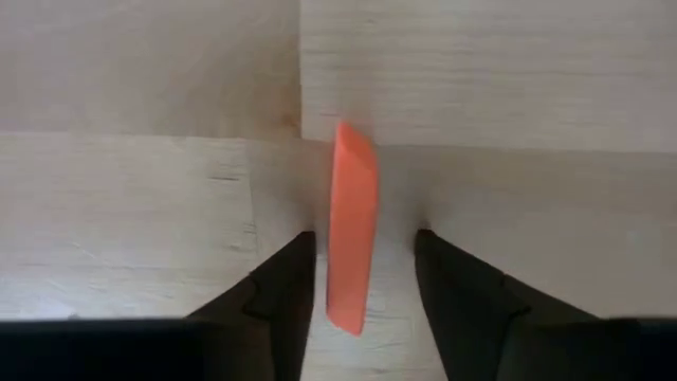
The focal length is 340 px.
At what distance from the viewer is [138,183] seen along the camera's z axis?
0.095 meters

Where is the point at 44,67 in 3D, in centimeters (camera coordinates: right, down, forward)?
(-7.0, -2.9, 8.1)

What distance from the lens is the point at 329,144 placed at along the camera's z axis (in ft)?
0.291

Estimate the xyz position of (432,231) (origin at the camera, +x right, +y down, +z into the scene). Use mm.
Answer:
(28, 12, 102)

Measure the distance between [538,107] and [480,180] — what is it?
0.074 ft

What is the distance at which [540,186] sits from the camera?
0.093 meters

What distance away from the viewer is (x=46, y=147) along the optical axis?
9.1cm

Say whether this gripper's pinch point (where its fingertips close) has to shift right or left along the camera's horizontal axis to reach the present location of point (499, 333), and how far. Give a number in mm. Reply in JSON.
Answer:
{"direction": "right", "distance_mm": 19}

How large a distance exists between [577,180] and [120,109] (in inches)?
4.76

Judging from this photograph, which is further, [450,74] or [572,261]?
[572,261]

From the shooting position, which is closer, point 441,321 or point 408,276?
point 441,321

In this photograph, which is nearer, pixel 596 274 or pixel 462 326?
pixel 462 326

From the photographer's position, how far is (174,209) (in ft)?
0.323

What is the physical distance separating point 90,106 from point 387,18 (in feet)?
0.248

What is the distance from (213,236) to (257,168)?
0.027 meters

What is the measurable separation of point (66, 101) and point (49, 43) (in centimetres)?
1.3

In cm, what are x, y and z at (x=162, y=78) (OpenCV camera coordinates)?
(-4.2, -2.7, 8.2)

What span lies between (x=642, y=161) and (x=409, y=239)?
6.4cm

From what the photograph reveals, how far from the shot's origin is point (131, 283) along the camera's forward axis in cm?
11.1

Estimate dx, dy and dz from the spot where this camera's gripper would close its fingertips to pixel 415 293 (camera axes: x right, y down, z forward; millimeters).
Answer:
(15, 15, 2)

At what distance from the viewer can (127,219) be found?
0.100 metres

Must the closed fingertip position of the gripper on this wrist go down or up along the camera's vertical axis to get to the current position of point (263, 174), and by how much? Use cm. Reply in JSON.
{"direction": "up", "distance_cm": 2.3}

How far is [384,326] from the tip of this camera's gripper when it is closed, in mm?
30

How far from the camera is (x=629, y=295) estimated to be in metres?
0.110

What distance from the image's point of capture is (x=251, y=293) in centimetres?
6.5
